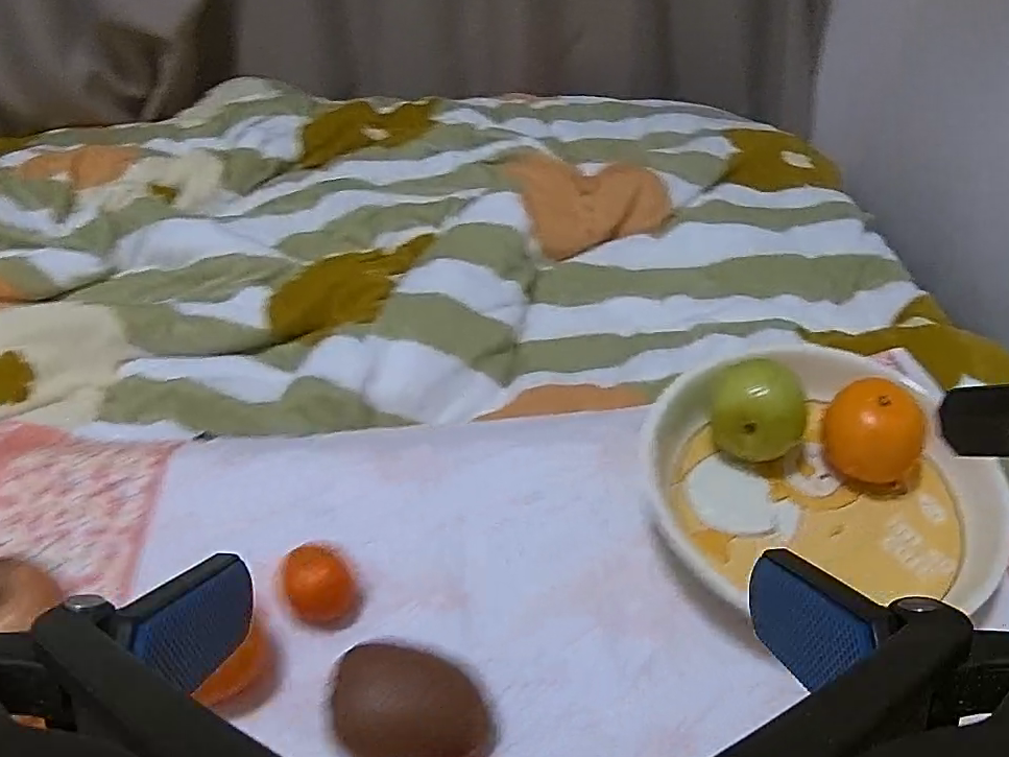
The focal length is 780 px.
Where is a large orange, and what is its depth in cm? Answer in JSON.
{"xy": [873, 430], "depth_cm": 36.7}
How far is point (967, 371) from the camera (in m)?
0.589
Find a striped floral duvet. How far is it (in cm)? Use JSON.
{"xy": [336, 240], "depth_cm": 92.8}
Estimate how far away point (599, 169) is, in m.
1.069
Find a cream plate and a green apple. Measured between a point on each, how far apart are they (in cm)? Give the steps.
Cream plate: at (672, 491), depth ≈ 37.9 cm
Green apple: at (758, 407), depth ≈ 37.9 cm
Offset in the image plane ≈ 6.0 cm
Depth offset = 37.9 - 37.9 = 0.0 cm
Straight-line distance = √(offset in the image plane² + depth offset²) = √(6.0² + 0.0²) = 6.0 cm
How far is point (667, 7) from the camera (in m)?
1.370
